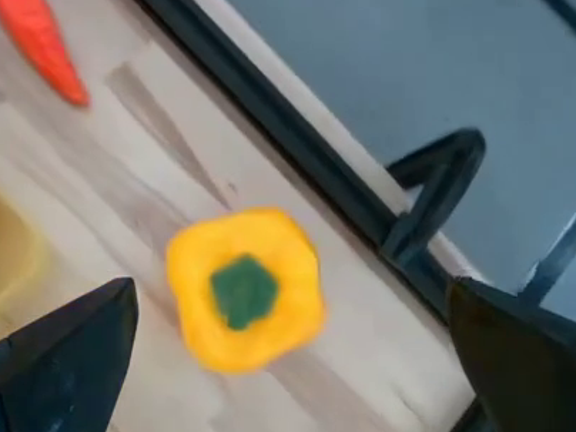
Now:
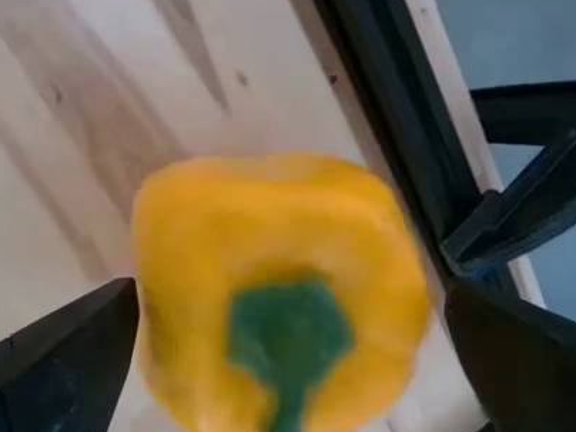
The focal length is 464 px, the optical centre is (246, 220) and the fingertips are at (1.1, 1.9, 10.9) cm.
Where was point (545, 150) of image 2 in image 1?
[428, 182]
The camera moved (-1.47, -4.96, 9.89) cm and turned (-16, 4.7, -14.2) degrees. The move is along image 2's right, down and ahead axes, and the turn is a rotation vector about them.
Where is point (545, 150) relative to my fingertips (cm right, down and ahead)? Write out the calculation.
Same point in image 1: (428, 182)
Lens distortion: small
With the camera's turn undone = (428, 182) rotated by (16, -4.7, 14.2) degrees = (413, 93)
Shift in x = 413 - 545 = -132 px
Pixels from centre = 413 - 246 = 167 px
Depth = (focal length * move right - pixels from centre * move ahead) / shift = (464 * (-1.47) - 167 * 9.89) / (-132) = (-682.08 - 1651.63) / (-132) = -2333.71 / (-132) = 17.7 cm
Right of the camera: about 11.6 cm
Down from the camera: about -2.7 cm
From the fingertips = (right, down, depth) - fingertips = (11.6, -2.7, 17.7) - (1.1, 1.9, 10.9) = (10.5, -4.6, 6.8) cm
Between the fingers? no
